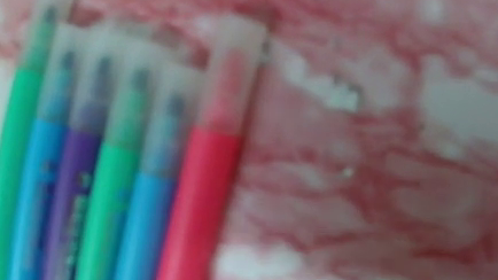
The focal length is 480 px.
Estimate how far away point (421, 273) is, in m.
0.139
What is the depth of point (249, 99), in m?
0.151
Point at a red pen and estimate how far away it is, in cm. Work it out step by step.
Pixel: (216, 139)
Edge pixels: (177, 189), (227, 201)
Apparent span = sqrt((227 - 177)^2 + (201 - 189)^2) = 51 px
Actual span: about 1.6 cm
Distance = focal length * actual span / apparent span = 480 * 1.6 / 51 = 15.1 cm
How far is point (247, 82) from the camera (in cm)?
15.1
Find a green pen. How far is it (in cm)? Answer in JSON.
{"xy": [56, 0], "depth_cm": 16.7}
